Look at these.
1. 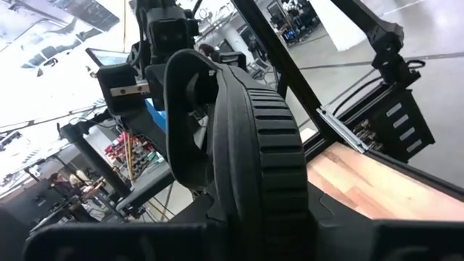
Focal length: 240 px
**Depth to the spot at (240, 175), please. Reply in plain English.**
6.7cm.

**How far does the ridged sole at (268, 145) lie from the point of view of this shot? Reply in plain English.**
Close to 6.9cm.

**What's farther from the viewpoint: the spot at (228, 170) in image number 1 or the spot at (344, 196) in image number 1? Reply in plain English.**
the spot at (344, 196) in image number 1

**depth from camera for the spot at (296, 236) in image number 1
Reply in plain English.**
Estimated at 6.3cm.

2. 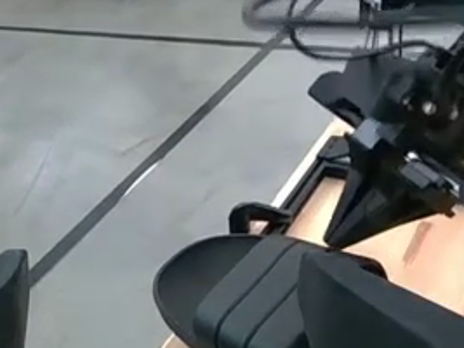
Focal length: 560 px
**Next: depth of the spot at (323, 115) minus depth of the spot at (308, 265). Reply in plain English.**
It's 249.3cm deeper.

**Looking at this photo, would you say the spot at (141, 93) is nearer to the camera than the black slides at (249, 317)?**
No

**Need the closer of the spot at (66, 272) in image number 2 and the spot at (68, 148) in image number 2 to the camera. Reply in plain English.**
The spot at (66, 272) in image number 2.

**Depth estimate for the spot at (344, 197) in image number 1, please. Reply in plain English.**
47.2cm or so.

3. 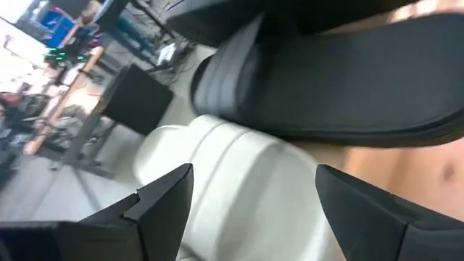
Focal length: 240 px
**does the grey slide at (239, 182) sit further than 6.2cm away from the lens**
Yes

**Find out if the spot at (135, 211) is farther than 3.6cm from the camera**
Yes

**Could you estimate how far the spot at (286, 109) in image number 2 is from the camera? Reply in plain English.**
The depth is 267.0cm.

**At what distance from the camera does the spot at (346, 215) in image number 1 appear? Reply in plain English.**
6.1cm.

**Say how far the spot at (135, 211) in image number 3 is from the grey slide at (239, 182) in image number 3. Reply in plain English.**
approx 8.8cm

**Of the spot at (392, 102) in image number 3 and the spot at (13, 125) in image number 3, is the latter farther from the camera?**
Yes

